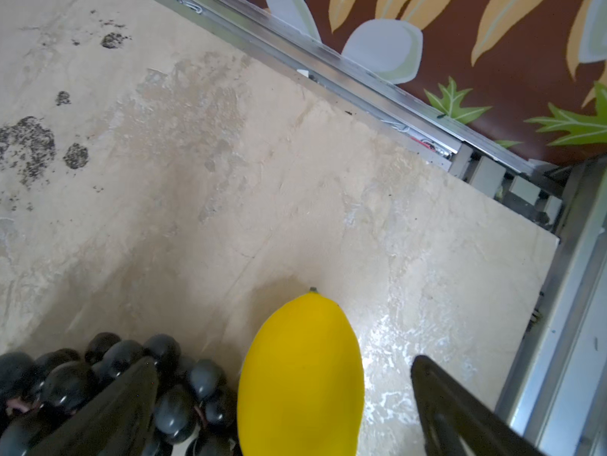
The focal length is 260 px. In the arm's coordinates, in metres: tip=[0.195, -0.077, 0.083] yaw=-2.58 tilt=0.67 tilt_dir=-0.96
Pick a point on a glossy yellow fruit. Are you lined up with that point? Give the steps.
Glossy yellow fruit: at (301, 380)
Where the gripper would land if lowered straight down: (281, 356)
Gap right in the picture ≈ 0.009 m
Gap up in the picture ≈ -0.008 m
Picture right, in the arm's axes = (cos(yaw), sin(yaw)) = (cos(-2.58), sin(-2.58)) = (-0.846, -0.533)
Picture up, in the arm's axes = (-sin(yaw), cos(yaw)) = (0.533, -0.846)
Move = gap right × picture right + gap up × picture up = 0.009 × (-0.846, -0.533) + (-0.008) × (0.533, -0.846) = (-0.012, 0.002) m
Target = tip + move = (0.195, -0.077) + (-0.012, 0.002) = (0.183, -0.075) m
Length of the move = √((-0.012)² + 0.002²) = 0.012 m
Lined up (within 0.02 m)? 0.012 < 0.02, so yes
